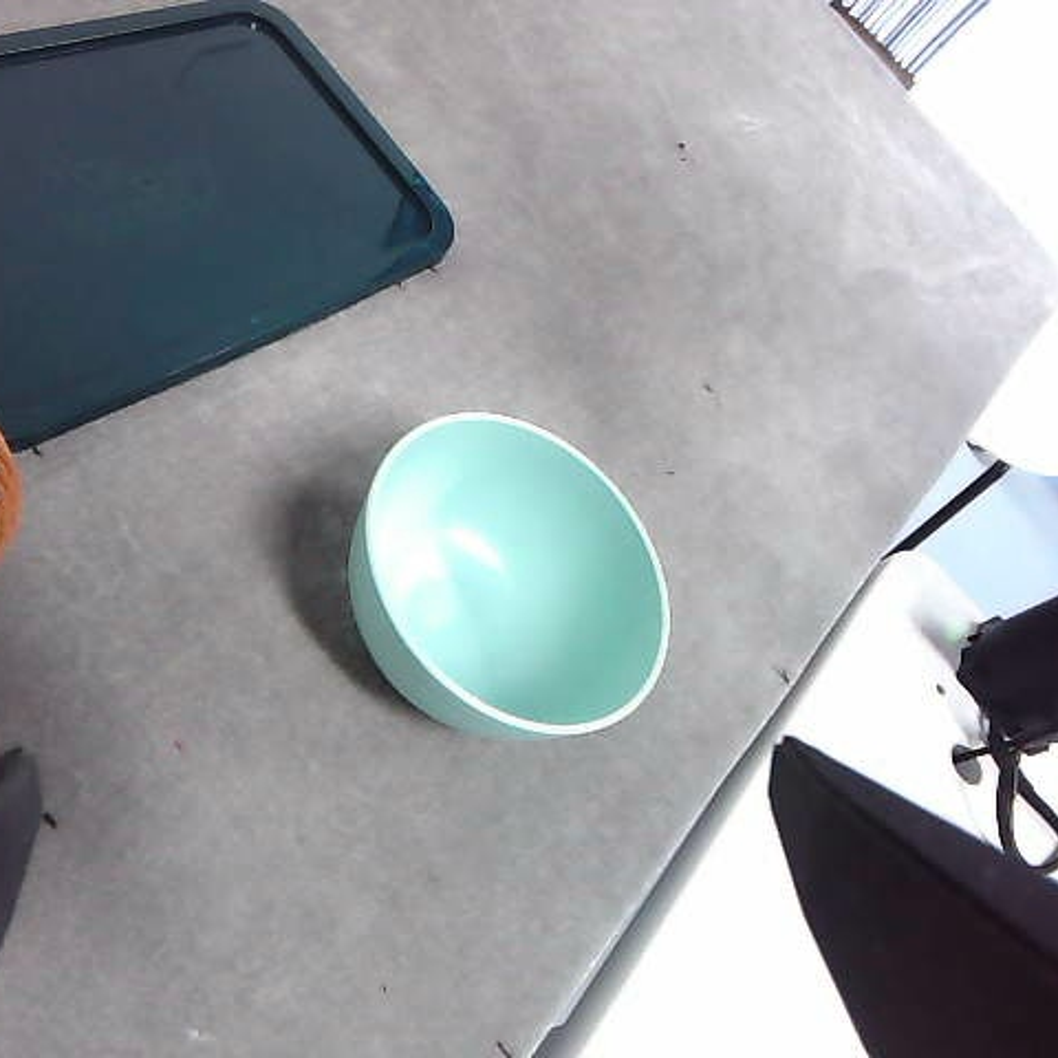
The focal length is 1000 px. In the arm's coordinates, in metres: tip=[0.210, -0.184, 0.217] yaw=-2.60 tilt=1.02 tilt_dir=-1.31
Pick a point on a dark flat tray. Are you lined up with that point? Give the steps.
Dark flat tray: at (84, 208)
Spot straight below the gripper: (125, 1020)
Error right in the picture ≈ -0.062 m
Error up in the picture ≈ 0.280 m
Picture right, in the arm's axes = (cos(yaw), sin(yaw)) = (cos(-2.60), sin(-2.60)) = (-0.857, -0.516)
Picture up, in the arm's axes = (-sin(yaw), cos(yaw)) = (0.516, -0.857)
Move = error right * picture right + error up * picture up = -0.062 * (-0.857, -0.516) + 0.280 * (0.516, -0.857) = (0.198, -0.208) m
Target = tip + move = (0.210, -0.184) + (0.198, -0.208) = (0.408, -0.392) m
Distance to move = sqrt(0.198^2 + (-0.208)^2) = 0.287 m
Lined up (within 0.02 m)? 0.287 >= 0.02, so no
